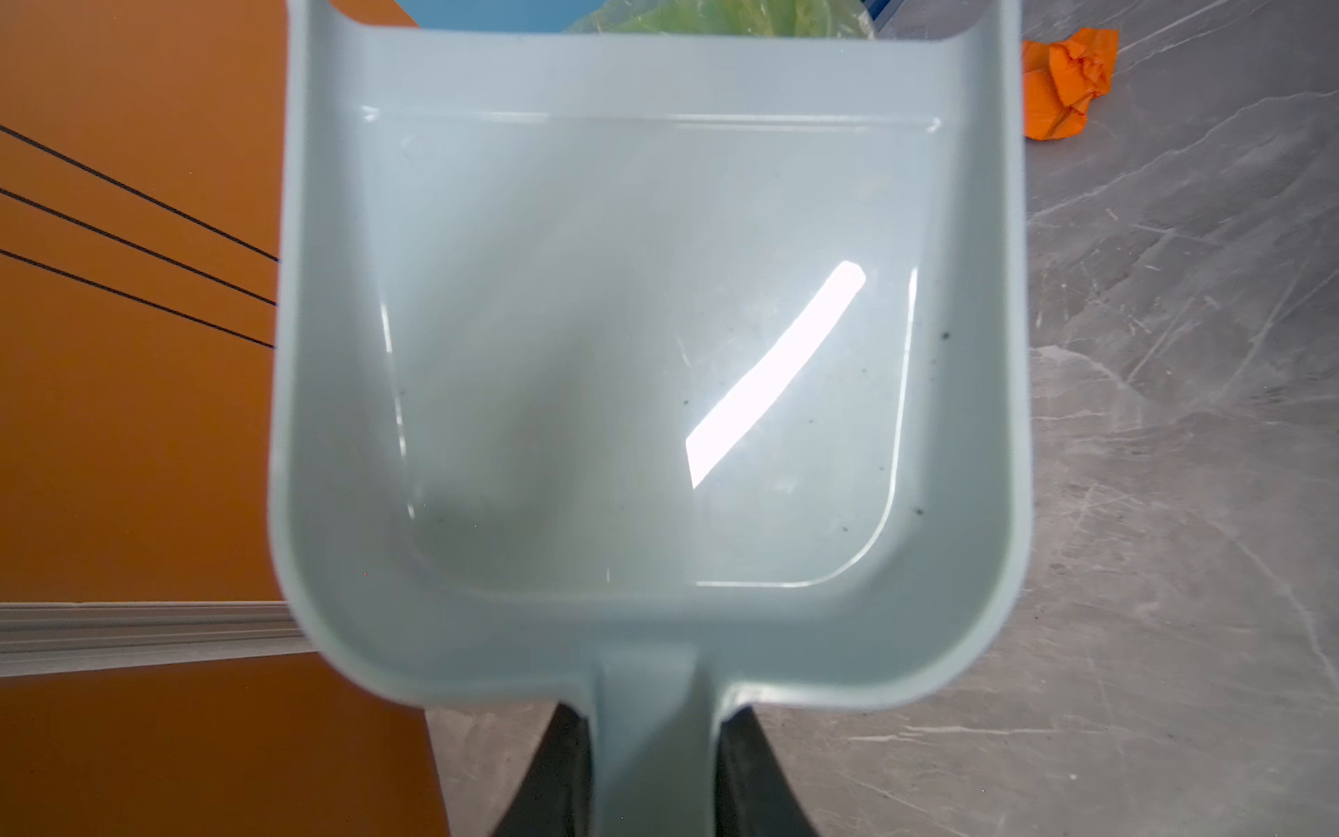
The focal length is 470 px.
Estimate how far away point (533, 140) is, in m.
0.094
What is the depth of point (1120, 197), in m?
0.343
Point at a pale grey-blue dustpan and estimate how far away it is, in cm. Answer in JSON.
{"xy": [653, 326], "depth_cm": 9.6}
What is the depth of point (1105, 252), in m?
0.339
